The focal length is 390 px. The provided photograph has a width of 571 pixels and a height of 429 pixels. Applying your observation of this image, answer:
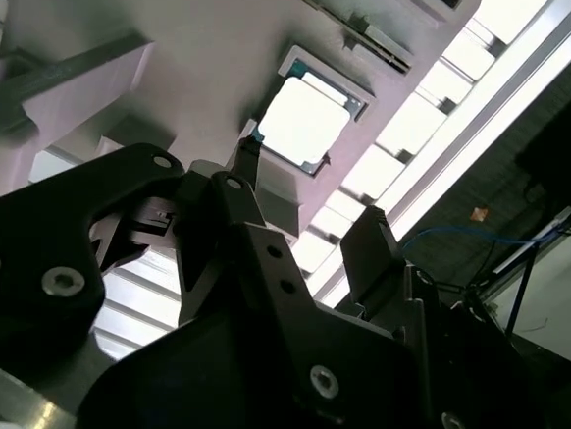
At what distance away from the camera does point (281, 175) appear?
0.26 meters

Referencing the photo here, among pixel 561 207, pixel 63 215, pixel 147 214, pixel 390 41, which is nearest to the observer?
pixel 63 215

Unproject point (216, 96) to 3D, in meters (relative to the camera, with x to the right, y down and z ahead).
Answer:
(-0.041, -0.070, 0.231)

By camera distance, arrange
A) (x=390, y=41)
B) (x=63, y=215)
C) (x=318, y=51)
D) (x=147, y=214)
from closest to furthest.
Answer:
(x=63, y=215), (x=147, y=214), (x=390, y=41), (x=318, y=51)

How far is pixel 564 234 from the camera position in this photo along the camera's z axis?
3.440ft

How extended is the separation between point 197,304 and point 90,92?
11.9cm

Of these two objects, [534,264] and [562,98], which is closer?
[562,98]

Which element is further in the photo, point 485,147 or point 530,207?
point 530,207

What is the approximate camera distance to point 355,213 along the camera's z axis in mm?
281

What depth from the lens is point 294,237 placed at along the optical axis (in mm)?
236

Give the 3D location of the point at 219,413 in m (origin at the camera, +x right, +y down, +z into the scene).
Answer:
(-0.010, 0.031, 0.059)

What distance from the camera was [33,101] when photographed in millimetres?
120

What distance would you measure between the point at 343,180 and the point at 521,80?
118 mm

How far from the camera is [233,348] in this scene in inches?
2.77

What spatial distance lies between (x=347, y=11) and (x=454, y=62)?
0.230ft

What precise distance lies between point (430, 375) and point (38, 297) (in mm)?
72

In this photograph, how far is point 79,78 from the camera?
146mm

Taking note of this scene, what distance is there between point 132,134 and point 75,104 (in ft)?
0.23

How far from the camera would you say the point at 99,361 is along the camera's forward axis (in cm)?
6.4

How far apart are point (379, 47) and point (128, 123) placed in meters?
0.15

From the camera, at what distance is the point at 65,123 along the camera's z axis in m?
0.15

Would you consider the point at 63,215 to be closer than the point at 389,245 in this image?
Yes

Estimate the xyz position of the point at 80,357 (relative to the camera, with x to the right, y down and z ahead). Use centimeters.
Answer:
(-3.4, 2.4, 6.3)
